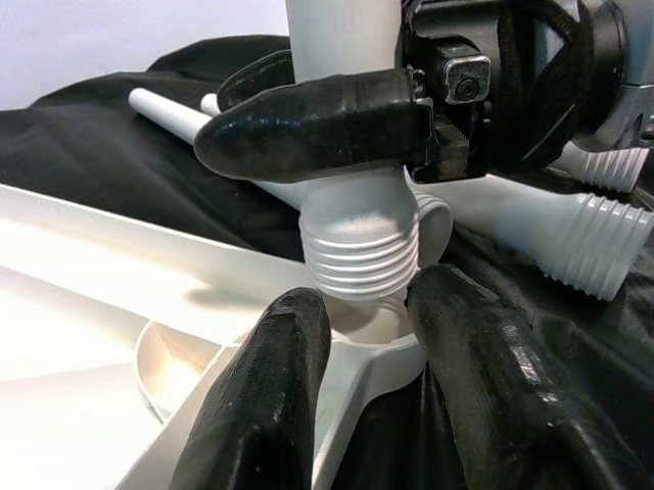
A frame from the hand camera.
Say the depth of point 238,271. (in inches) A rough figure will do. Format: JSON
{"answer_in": 8}

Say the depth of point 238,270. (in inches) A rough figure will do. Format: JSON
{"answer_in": 8}

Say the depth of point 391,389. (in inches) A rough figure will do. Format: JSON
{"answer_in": 8}

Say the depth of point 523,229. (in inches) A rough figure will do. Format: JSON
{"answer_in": 9}

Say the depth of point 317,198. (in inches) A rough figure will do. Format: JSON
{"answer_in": 5}

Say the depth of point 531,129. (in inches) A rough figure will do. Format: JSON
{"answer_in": 5}

